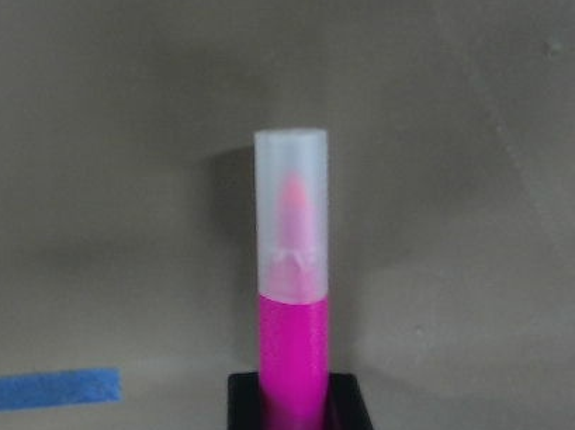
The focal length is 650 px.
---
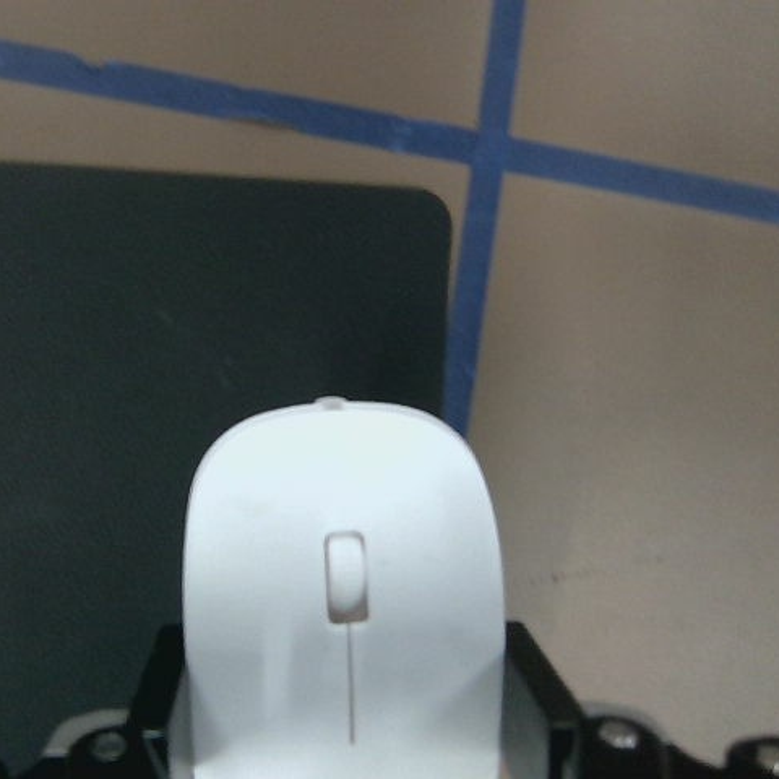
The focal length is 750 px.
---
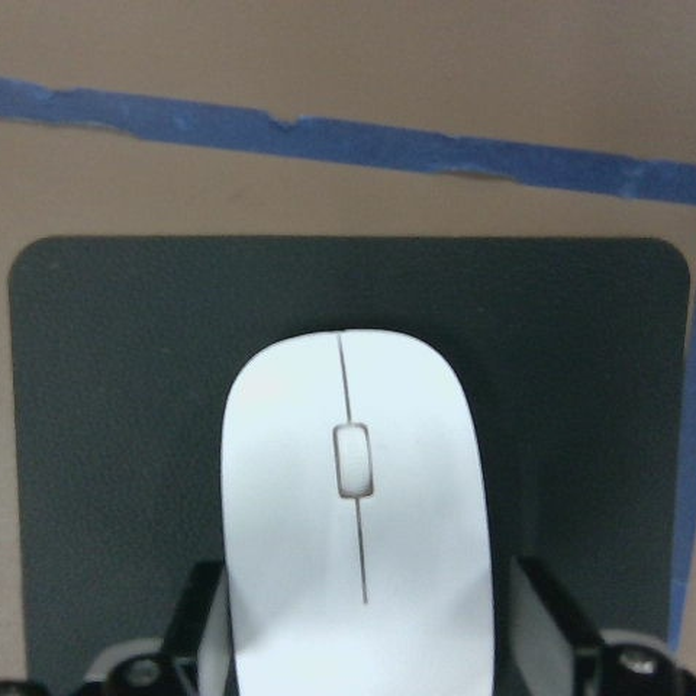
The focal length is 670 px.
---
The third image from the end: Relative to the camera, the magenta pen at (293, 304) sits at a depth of 14cm.
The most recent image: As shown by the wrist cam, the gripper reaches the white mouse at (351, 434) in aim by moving up.
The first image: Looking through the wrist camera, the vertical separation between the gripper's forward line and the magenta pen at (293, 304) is 3cm up.
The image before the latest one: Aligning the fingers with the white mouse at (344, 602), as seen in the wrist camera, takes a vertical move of 2cm up.
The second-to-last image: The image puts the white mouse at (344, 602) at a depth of 13cm.
